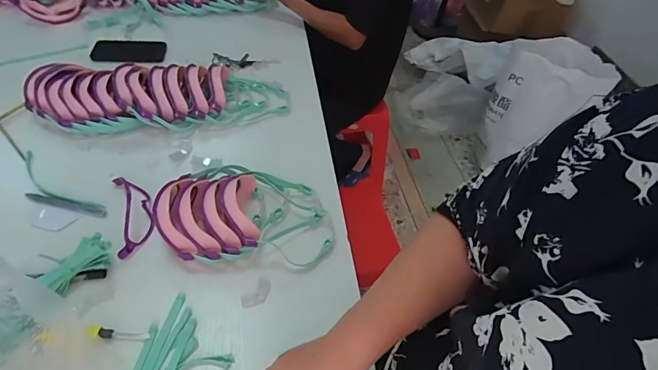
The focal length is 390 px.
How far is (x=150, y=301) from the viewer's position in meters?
0.55

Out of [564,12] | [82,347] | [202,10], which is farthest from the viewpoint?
[564,12]

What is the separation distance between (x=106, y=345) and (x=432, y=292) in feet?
1.37

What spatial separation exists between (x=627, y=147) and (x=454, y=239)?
21.6 centimetres

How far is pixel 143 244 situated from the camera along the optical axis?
599 mm

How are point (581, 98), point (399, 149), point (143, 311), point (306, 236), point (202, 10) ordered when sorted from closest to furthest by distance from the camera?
point (143, 311)
point (306, 236)
point (202, 10)
point (581, 98)
point (399, 149)

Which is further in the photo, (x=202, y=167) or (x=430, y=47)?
(x=430, y=47)

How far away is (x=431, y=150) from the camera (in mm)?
1883

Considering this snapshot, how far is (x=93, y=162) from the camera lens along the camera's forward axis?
2.330ft

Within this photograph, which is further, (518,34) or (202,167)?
(518,34)

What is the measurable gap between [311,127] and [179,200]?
33.0cm

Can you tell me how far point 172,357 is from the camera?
0.50m

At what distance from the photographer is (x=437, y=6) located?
8.384ft

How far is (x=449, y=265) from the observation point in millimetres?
396

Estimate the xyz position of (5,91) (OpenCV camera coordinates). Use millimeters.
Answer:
(-676, -196, 806)

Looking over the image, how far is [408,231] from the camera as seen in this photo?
160.2 cm

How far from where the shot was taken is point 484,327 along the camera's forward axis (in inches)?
10.20

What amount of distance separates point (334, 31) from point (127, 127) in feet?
1.89

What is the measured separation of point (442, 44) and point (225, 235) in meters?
1.93

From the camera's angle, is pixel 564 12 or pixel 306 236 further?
pixel 564 12

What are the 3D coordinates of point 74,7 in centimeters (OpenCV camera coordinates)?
(-67.4, -46.9, 102.3)

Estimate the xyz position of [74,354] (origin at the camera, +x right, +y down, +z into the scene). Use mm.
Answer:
(-316, 211, 480)

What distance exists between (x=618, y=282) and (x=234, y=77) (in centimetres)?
82.8
